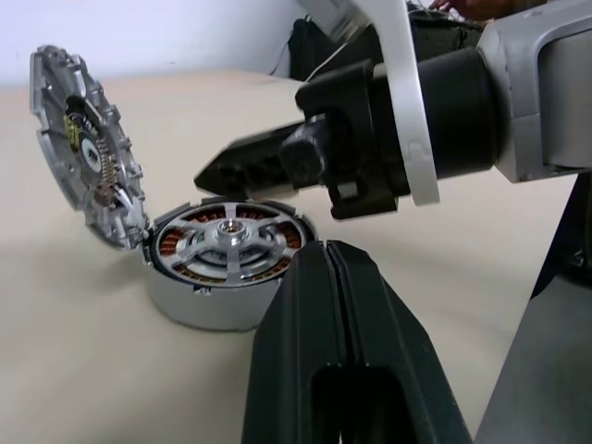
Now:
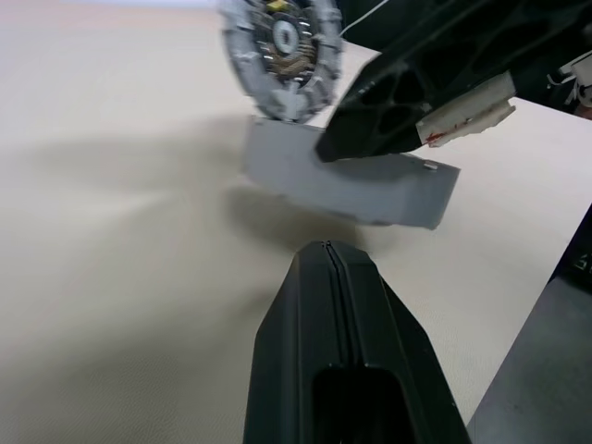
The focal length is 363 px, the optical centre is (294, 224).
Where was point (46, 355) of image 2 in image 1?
out of view
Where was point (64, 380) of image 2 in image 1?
out of view
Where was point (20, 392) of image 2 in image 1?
out of view
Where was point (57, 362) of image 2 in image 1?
out of view
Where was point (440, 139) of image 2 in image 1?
moved
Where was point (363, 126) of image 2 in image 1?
moved
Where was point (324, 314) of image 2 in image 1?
on the gripper
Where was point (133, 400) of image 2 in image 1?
out of view
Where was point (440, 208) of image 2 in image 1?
moved
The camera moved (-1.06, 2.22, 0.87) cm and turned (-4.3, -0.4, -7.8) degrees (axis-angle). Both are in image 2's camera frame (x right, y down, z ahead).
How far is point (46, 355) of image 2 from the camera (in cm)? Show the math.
Same point in image 1: out of view, so can't triangulate
Estimated depth ~ 10.9 cm
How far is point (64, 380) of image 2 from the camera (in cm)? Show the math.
Same point in image 1: out of view, so can't triangulate
Estimated depth ~ 10.3 cm
